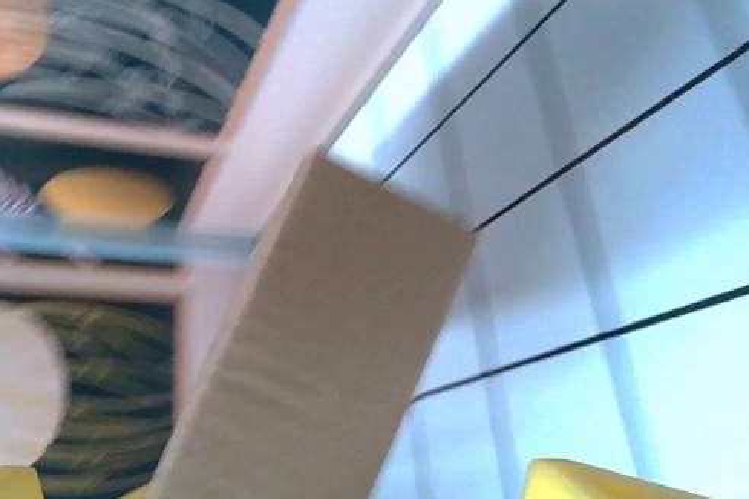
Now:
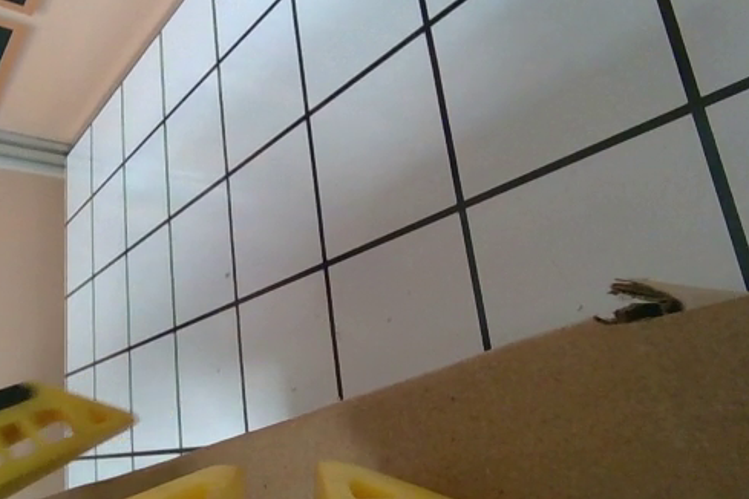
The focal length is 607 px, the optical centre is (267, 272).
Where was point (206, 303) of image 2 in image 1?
hidden
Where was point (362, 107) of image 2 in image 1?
[517, 229]
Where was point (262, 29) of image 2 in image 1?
[423, 152]
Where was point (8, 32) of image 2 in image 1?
[202, 162]
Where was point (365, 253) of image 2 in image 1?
[529, 361]
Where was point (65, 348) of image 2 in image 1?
hidden
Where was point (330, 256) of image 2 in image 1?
[497, 361]
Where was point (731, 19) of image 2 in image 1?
out of view
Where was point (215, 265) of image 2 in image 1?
hidden
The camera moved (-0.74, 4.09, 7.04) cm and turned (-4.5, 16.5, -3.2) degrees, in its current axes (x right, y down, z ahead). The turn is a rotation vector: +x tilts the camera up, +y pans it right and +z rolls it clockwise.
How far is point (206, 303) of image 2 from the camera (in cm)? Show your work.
Same point in image 1: hidden, so can't triangulate
Depth: about 47.7 cm
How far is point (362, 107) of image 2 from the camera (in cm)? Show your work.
Same point in image 1: (517, 229)
Lens distortion: small
With the camera's turn undone = (517, 229) rotated by (4.5, -16.5, 3.2) degrees = (334, 194)
Disparity in y = 194 - 107 = 87 px
Pixels from centre = 194 - 272 = -78 px
Depth = (focal length * move down - pixels from centre * move ahead) / disparity = (607 * 4.09 - (-78) * 7.04) / 87 = (2482.63 - (-549.12)) / 87 = 3031.75 / 87 = 34.8 cm
